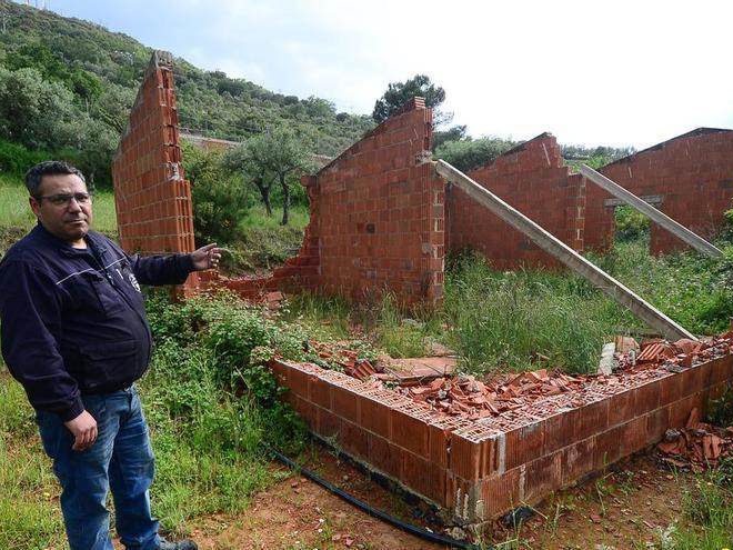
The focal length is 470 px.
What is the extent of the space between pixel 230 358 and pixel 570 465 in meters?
2.33

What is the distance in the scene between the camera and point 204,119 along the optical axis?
30.1 m

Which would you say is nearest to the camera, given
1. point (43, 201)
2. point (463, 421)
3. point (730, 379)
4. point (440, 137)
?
point (43, 201)

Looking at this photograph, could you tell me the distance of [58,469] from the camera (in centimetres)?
179

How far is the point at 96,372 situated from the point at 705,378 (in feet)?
11.4

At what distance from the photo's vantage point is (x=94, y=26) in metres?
49.6

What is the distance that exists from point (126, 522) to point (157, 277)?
45.3 inches

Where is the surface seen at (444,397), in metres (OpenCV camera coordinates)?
(0.45, 0.70, 2.70)

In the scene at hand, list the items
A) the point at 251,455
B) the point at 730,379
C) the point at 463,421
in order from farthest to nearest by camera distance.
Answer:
the point at 730,379 > the point at 251,455 > the point at 463,421

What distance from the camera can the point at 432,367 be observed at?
3746mm

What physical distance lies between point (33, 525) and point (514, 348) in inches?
133

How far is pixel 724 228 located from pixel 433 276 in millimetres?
7206

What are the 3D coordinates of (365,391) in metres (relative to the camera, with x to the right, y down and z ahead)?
(0.00, 0.64, 2.58)

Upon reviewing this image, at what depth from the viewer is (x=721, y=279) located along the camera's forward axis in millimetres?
5562

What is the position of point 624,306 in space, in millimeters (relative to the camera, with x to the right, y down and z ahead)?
(2265, 273, 4146)

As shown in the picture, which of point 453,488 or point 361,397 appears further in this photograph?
point 361,397

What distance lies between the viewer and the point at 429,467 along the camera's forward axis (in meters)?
2.14

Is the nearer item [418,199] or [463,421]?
[463,421]

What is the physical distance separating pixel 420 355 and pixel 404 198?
7.70 feet

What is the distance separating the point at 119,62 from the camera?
119ft

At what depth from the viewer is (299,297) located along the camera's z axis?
283 inches

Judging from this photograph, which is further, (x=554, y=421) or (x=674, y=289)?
(x=674, y=289)

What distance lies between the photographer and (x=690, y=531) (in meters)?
2.03
